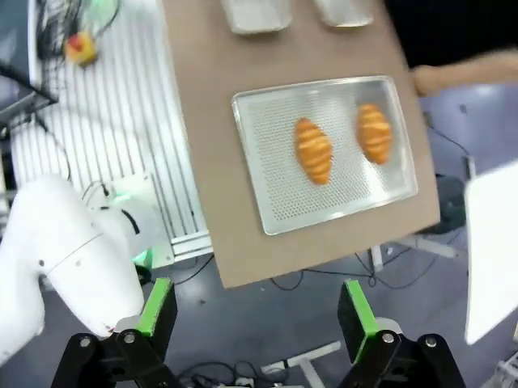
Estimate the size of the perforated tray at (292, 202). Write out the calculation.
Actual span ~ 30.9 cm
Edges: (310, 82), (344, 215)
Span in pixels = sqrt((344 - 310)**2 + (215 - 82)**2) = 137 px
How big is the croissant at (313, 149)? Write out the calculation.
Actual span ~ 12.3 cm
Edges: (313, 123), (313, 181)
Span in pixels = 181 - 123 = 58 px
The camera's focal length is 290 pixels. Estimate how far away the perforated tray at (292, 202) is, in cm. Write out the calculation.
Distance from the camera = focal length * actual span / span in pixels = 290 * 30.9 / 137 = 65.4 cm
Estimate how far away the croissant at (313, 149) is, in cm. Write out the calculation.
Distance from the camera = focal length * actual span / span in pixels = 290 * 12.3 / 58 = 61.5 cm
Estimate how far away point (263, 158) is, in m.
0.609
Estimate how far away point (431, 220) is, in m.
0.693
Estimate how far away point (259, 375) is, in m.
1.574
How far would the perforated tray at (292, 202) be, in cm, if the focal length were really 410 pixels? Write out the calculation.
Distance from the camera = focal length * actual span / span in pixels = 410 * 30.9 / 137 = 92.5 cm
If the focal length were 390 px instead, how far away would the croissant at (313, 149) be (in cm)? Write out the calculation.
Distance from the camera = focal length * actual span / span in pixels = 390 * 12.3 / 58 = 82.7 cm
